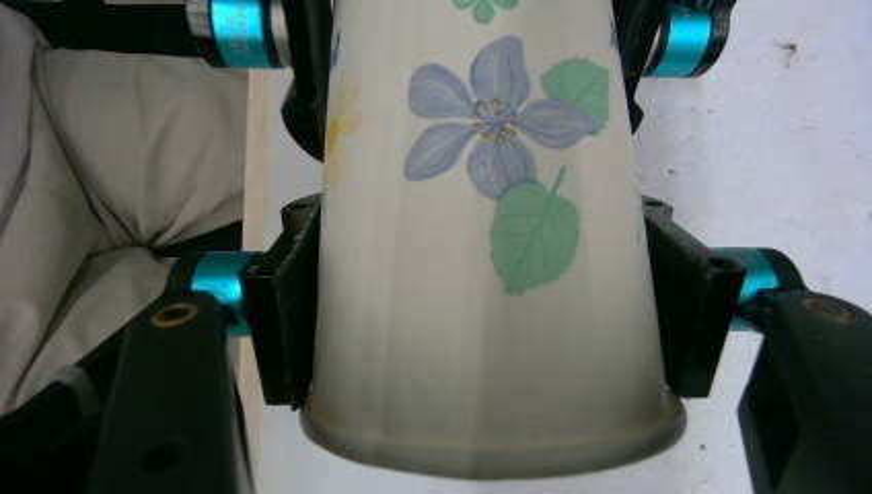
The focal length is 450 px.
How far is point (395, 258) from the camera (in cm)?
6.5
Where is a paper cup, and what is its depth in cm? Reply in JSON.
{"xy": [484, 332], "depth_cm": 6.1}
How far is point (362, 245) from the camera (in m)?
0.068
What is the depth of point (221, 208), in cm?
40.9
